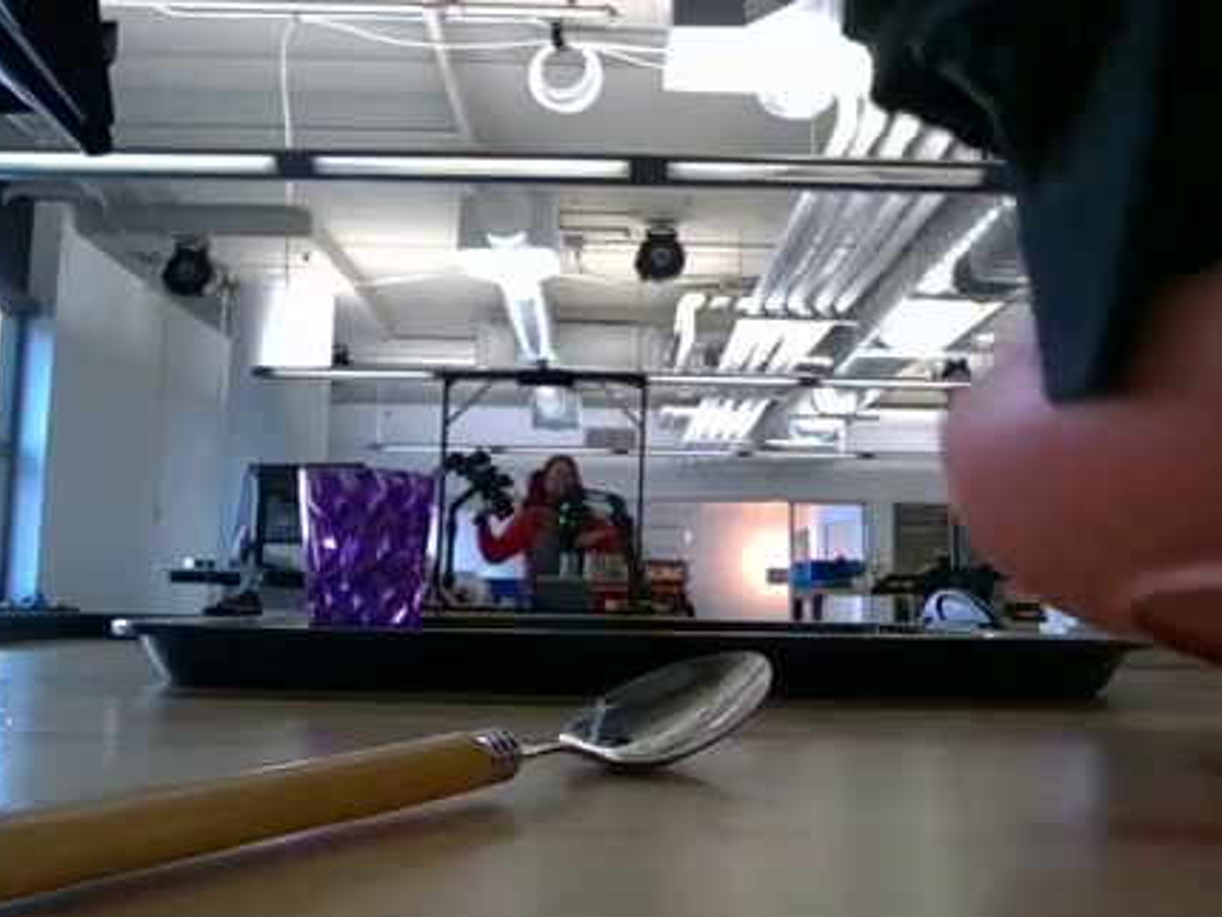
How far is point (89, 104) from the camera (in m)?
0.382
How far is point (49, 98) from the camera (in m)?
0.399
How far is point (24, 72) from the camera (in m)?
0.399
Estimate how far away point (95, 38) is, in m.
0.382
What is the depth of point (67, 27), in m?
0.377
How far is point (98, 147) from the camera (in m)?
0.402
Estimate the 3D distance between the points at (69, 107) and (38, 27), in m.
0.036
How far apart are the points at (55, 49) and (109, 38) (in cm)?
6.4
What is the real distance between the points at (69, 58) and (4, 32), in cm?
5.4
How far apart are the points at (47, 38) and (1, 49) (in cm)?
4.4
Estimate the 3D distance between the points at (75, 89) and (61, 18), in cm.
2.8
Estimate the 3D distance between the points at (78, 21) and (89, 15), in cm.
0.5
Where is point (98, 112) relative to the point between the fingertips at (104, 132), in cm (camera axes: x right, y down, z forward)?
0.4, -0.3, -1.2
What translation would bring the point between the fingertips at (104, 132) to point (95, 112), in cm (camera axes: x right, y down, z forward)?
0.3, -0.3, -1.3
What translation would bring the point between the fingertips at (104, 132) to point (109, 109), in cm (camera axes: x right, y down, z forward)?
0.8, -0.5, -1.0
